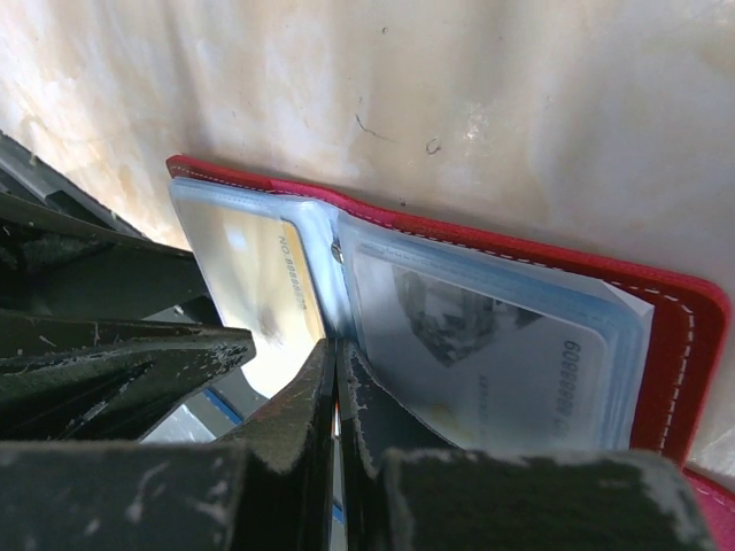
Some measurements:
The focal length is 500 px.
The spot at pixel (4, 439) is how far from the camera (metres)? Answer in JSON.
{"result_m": 0.126}
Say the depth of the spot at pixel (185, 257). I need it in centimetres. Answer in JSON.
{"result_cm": 17.6}
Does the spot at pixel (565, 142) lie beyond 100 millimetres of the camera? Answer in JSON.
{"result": false}
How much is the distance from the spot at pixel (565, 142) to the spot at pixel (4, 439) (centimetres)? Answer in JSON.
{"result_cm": 14.9}
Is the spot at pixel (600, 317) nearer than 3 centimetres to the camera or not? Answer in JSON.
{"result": false}
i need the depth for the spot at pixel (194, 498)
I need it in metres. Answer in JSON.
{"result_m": 0.030}
